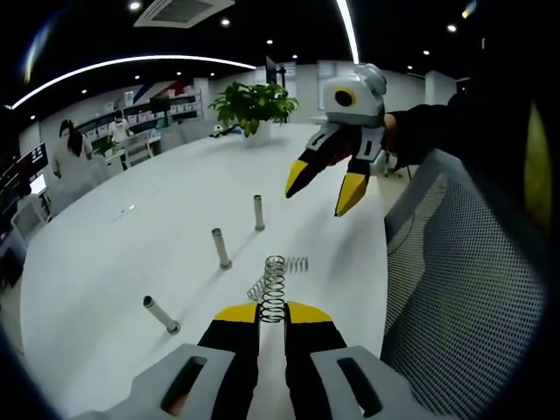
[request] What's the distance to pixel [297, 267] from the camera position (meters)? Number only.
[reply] 0.232
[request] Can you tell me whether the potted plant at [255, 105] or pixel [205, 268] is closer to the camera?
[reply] pixel [205, 268]
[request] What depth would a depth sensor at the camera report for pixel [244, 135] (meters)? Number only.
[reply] 0.766
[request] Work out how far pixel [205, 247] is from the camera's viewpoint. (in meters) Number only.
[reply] 0.268
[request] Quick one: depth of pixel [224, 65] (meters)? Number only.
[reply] 4.463
